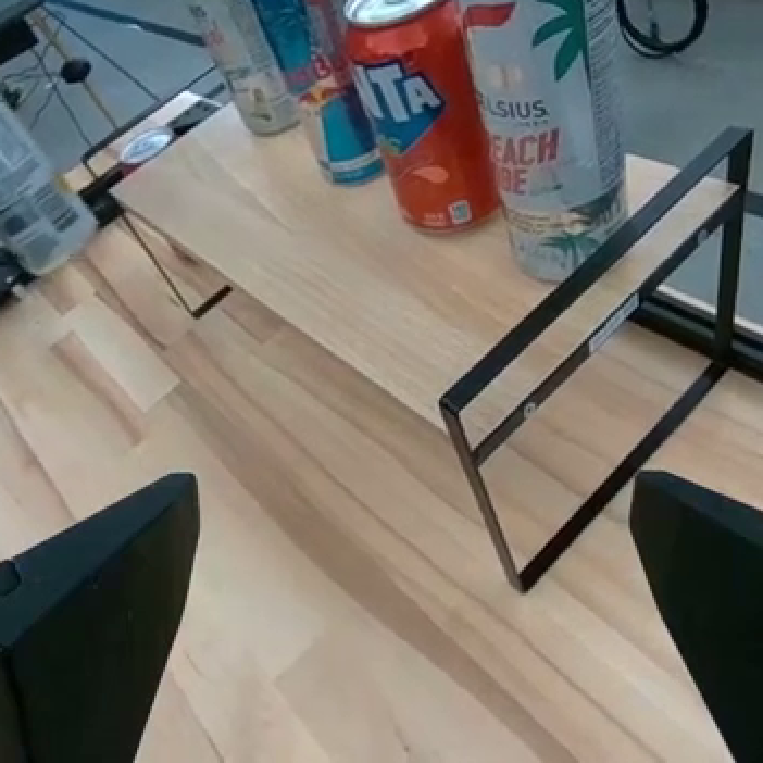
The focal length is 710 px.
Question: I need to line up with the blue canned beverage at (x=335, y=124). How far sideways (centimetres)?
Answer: left by 2.4

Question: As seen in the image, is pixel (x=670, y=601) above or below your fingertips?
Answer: below

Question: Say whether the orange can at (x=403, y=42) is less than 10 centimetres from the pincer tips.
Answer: no

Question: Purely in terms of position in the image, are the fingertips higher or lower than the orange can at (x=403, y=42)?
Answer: lower

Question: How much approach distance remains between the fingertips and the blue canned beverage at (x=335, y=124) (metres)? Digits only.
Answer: 0.347

